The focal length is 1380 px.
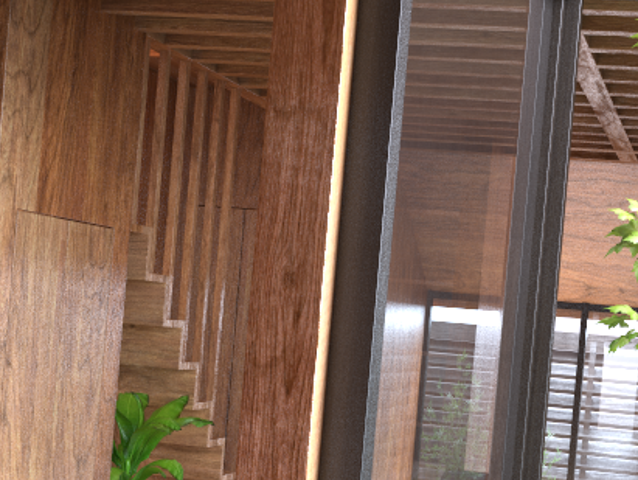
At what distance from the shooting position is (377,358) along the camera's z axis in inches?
74.5

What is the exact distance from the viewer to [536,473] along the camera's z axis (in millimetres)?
3782

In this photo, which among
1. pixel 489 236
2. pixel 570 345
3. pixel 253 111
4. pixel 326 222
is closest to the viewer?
pixel 326 222

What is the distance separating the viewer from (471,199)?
286 centimetres

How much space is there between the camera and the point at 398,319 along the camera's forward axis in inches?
90.7

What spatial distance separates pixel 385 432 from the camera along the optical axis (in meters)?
2.28

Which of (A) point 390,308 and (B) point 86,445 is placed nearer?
(A) point 390,308

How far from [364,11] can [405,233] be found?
522 millimetres

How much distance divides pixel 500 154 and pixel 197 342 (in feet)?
10.3

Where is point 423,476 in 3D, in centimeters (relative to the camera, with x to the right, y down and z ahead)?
(20, 45, 259)

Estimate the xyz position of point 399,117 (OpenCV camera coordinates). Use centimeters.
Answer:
(11, -17, 192)

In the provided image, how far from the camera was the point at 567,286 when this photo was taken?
9.90 m

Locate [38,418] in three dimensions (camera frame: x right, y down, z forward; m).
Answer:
(-0.93, 0.59, 4.63)

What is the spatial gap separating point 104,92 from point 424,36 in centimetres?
279

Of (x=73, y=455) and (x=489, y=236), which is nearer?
(x=489, y=236)

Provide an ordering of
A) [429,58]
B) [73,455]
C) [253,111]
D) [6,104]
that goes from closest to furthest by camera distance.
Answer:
[429,58], [6,104], [73,455], [253,111]

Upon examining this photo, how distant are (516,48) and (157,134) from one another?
8.29 feet

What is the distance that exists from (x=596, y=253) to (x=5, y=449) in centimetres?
587

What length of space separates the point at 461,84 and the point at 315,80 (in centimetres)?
88

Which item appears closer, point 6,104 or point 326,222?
point 326,222

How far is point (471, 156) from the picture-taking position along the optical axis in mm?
2828

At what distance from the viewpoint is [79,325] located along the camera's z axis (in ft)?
16.0

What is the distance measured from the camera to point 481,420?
3.20 meters
